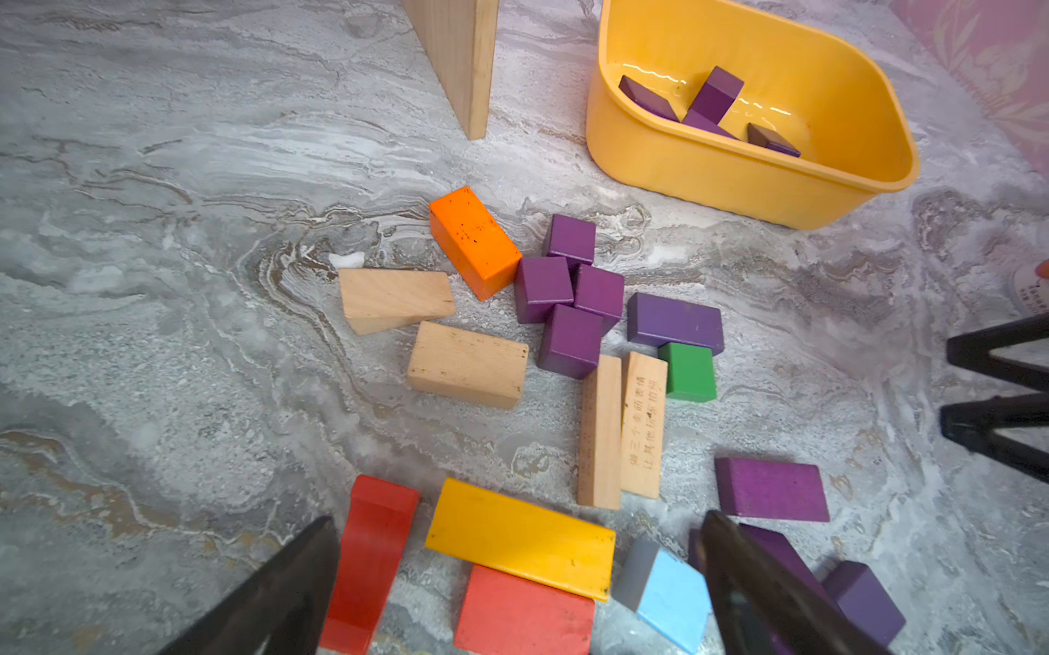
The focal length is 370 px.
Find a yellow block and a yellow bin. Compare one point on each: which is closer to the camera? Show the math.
Yellow block: pixel (546, 553), depth ≈ 17.7 cm
Yellow bin: pixel (710, 176), depth ≈ 26.7 cm
Depths: 17.7 < 26.7
Closer: yellow block
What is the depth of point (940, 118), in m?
0.42
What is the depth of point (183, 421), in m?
0.18
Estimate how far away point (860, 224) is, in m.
0.33
